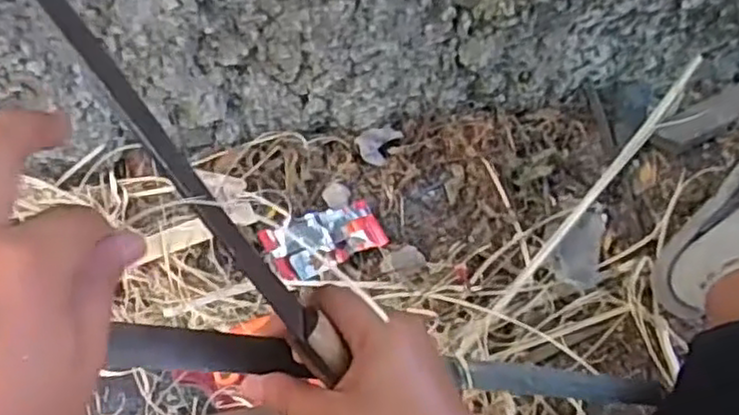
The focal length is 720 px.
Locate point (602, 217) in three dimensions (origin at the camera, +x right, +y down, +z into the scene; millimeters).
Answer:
(274, 13, 869)

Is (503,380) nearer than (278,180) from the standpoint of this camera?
Yes

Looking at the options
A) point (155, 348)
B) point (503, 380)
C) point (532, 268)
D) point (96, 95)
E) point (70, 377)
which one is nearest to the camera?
point (70, 377)

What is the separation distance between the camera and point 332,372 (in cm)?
37.2

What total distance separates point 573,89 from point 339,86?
1.047 ft

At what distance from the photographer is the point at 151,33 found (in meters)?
0.684

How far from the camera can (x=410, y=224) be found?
0.848 metres

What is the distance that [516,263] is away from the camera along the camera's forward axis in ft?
2.747

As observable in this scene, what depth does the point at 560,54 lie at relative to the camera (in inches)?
34.46

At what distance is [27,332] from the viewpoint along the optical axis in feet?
0.719

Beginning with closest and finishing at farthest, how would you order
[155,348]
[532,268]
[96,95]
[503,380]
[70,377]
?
[70,377]
[155,348]
[503,380]
[96,95]
[532,268]

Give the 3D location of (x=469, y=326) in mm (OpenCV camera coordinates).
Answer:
(106, 128, 772)

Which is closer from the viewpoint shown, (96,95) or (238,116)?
(96,95)

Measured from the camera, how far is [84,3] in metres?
0.644

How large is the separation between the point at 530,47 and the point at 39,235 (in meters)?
0.709

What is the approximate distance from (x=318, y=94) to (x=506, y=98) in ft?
0.810

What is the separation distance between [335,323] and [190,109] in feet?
1.584

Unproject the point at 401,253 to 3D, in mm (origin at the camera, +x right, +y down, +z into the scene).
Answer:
(35, 53, 817)

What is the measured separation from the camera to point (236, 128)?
0.838m

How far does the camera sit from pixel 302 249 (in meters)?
0.792

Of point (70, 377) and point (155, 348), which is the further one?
point (155, 348)

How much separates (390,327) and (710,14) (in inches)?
28.36

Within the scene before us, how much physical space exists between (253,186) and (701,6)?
565mm
